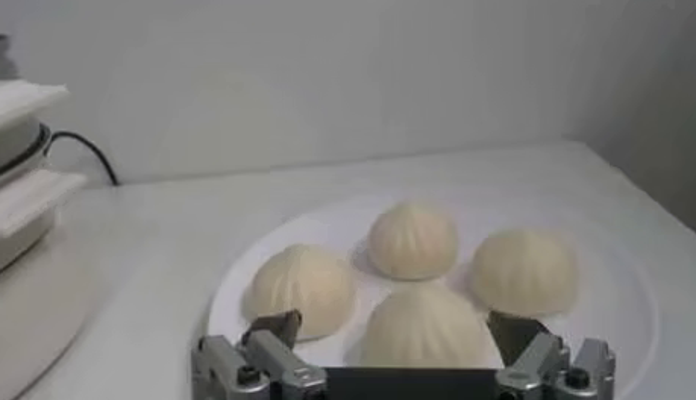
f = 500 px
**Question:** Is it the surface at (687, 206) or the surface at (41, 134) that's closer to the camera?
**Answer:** The surface at (41, 134)

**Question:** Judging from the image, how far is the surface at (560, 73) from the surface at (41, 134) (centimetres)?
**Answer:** 56.9 centimeters

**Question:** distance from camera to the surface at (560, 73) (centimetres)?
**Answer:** 63.2 centimeters

